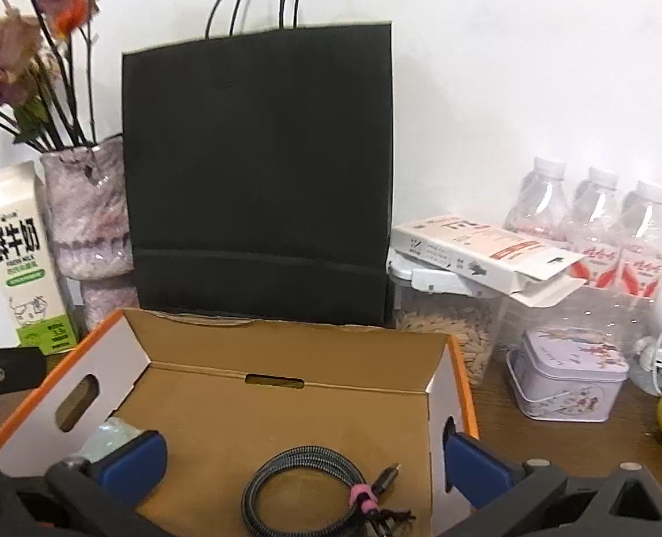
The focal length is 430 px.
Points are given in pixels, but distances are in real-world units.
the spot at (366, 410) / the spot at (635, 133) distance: 404 mm
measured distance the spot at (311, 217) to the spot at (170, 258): 148 mm
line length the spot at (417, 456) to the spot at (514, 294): 149 mm
